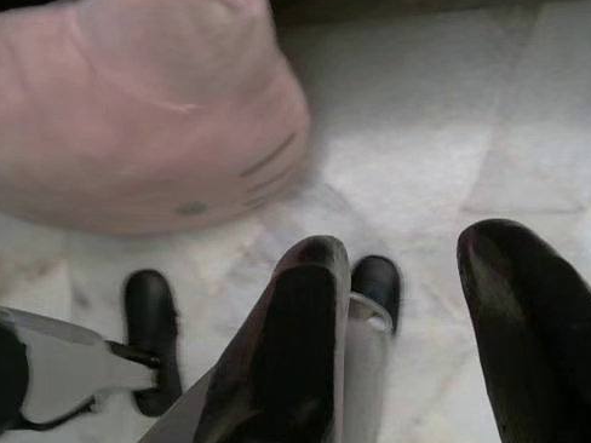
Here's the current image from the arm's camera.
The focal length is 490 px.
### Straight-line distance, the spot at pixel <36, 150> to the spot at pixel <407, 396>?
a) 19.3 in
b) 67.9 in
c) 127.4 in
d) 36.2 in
a

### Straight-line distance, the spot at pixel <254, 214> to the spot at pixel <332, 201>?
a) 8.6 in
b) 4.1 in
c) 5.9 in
b

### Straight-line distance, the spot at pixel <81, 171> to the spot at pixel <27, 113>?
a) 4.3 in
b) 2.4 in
b

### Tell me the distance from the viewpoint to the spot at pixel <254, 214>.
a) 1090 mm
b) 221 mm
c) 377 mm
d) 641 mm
d

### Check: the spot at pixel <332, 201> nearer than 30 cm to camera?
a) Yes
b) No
b

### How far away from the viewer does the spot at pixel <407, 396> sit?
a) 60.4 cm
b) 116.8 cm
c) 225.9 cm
a

